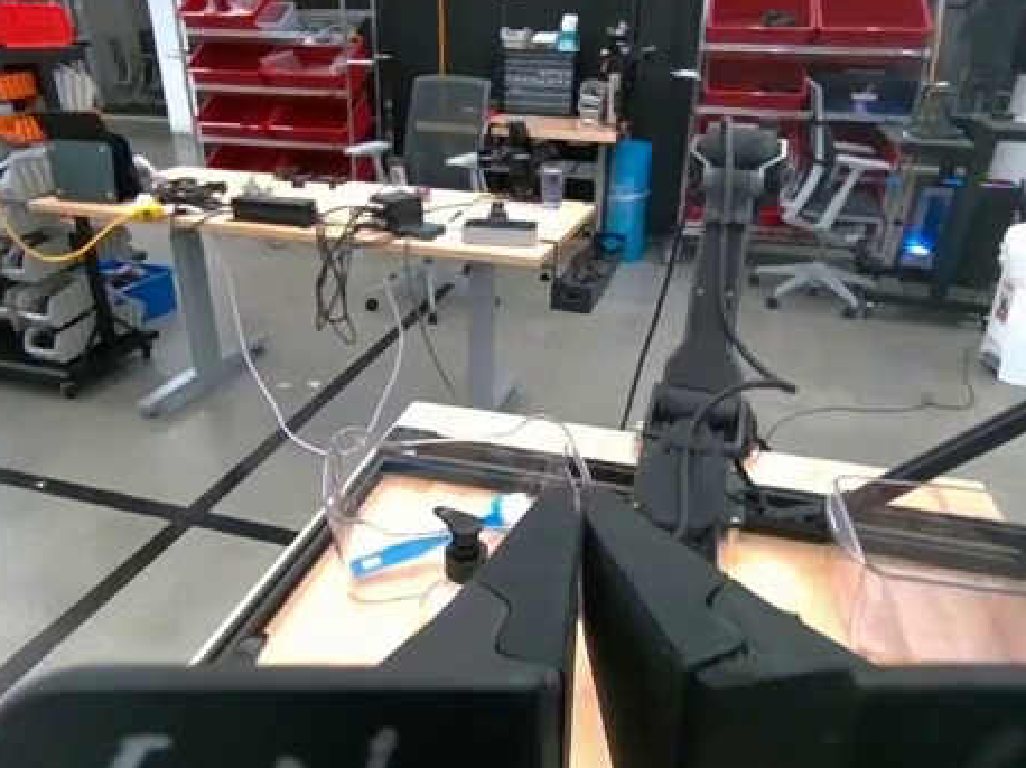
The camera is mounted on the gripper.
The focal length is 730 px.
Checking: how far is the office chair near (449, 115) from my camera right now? about 350.7 cm
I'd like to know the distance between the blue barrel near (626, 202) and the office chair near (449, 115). about 133.9 cm
